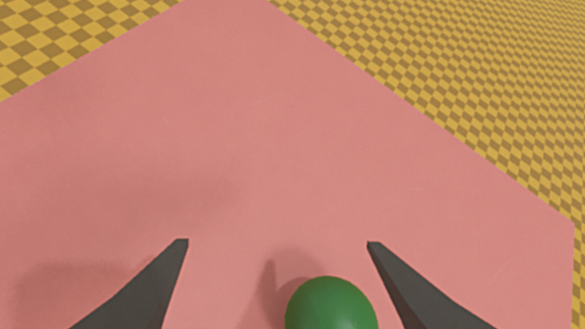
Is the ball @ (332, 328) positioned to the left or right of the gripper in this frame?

right

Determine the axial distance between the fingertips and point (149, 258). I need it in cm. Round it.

around 7 cm

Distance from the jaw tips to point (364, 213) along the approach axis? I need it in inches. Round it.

around 6 in

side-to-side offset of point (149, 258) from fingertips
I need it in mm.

left 96 mm

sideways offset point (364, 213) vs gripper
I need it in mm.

right 97 mm

